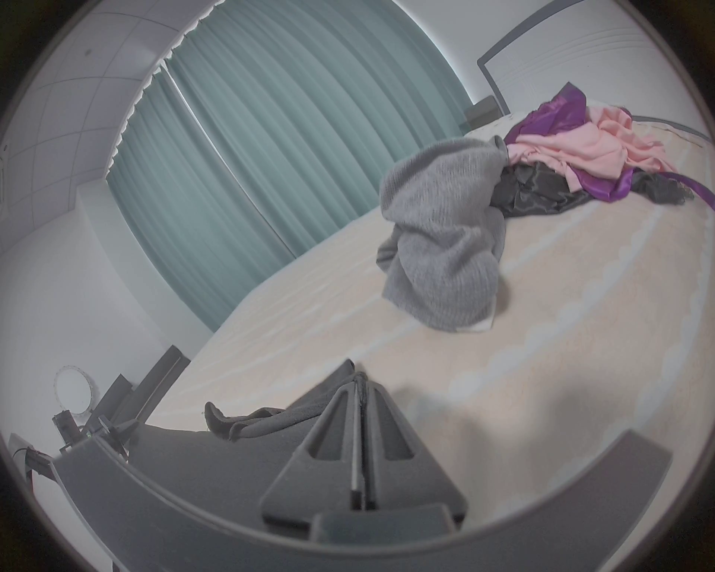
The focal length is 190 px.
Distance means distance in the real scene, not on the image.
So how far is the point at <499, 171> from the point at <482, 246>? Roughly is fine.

15cm.

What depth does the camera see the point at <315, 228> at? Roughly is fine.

143cm.

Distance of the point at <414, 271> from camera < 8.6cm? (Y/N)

N.

